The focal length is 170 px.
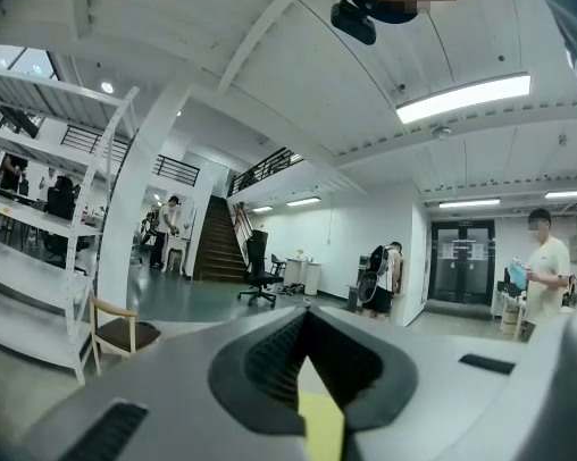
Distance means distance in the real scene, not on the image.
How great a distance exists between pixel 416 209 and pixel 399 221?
20.37 inches

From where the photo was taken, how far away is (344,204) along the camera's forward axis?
369.4cm

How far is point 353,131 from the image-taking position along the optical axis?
1907 mm

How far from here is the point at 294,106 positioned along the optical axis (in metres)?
1.715

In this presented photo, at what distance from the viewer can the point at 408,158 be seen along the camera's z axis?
6.988 ft

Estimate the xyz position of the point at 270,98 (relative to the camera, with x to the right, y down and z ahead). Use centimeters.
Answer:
(-22.6, -149.5, 164.6)

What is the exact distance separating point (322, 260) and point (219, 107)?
344.8 cm

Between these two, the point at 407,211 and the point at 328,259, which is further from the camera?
the point at 328,259

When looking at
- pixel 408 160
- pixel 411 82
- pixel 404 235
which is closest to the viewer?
pixel 411 82

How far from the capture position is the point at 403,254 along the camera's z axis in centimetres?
257.4

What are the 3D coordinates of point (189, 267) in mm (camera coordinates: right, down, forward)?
(-1880, 701, 3012)

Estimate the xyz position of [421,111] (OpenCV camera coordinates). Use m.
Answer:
(1.060, -0.963, 0.967)

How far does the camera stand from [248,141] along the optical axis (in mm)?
4358

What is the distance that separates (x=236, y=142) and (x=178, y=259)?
3.352 metres

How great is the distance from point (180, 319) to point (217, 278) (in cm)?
188.1

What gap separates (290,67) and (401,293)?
346.6cm

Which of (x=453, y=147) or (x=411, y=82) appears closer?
(x=411, y=82)

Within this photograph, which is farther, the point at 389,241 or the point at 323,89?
the point at 389,241

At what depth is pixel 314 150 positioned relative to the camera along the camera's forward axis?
2304 millimetres

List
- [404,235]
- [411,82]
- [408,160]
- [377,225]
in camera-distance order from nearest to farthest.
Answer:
[411,82] < [408,160] < [404,235] < [377,225]

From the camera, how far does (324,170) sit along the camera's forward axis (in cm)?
268.2

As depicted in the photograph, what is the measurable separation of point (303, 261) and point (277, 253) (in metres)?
1.172

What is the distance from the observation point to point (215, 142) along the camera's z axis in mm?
4460
